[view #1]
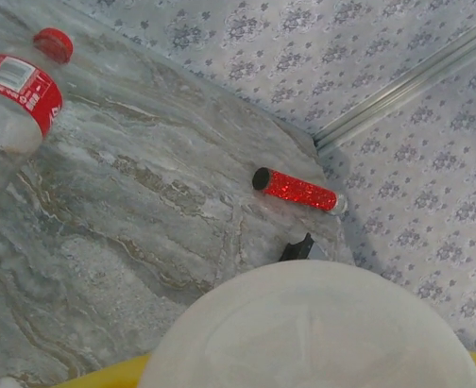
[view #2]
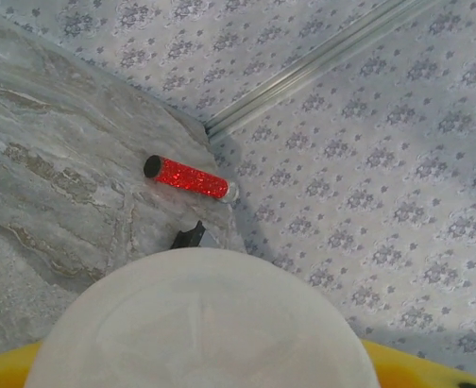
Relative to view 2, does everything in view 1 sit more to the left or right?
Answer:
Right.
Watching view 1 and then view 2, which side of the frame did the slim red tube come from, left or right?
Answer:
Right.
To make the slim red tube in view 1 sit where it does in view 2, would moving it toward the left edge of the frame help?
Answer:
Yes.
